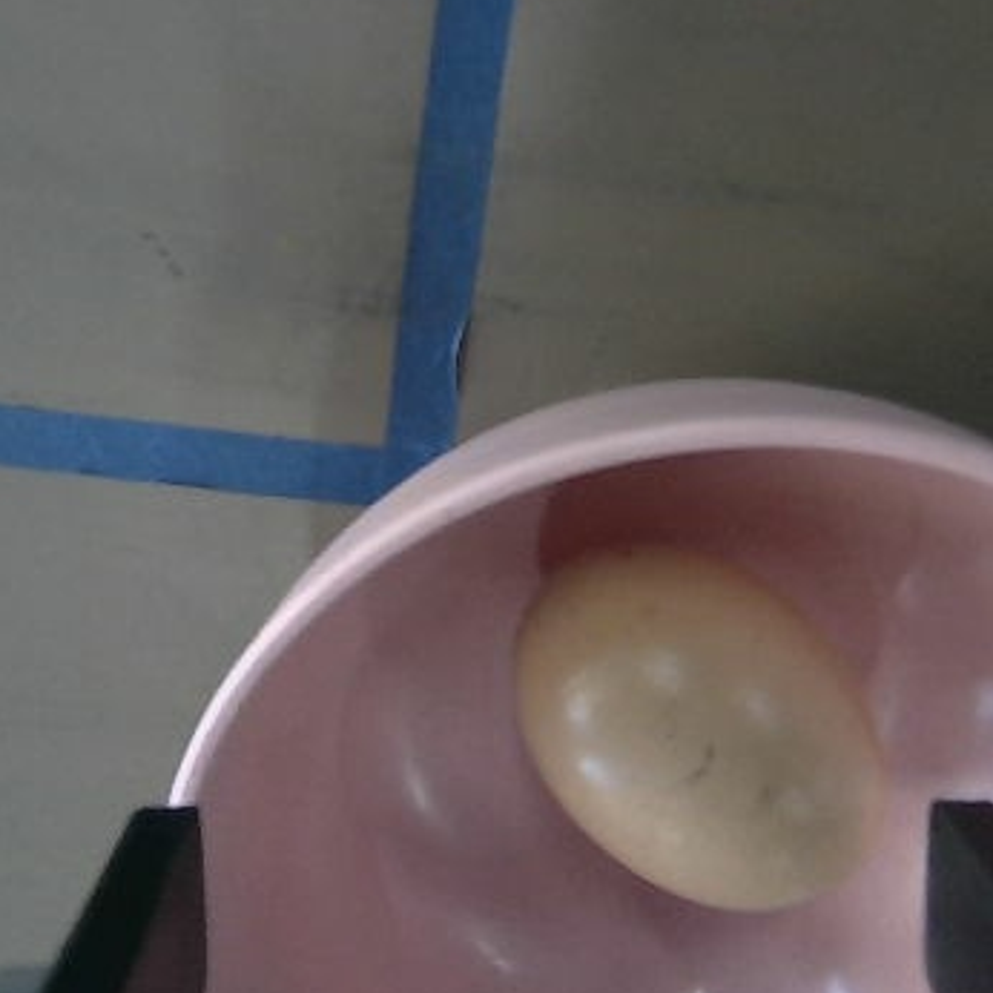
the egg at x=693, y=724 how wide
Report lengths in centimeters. 6.2 centimeters
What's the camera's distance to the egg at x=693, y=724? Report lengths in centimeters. 18.7 centimeters
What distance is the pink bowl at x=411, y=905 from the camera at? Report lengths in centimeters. 19.2 centimeters
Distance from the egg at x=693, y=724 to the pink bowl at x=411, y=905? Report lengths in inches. 1.9 inches
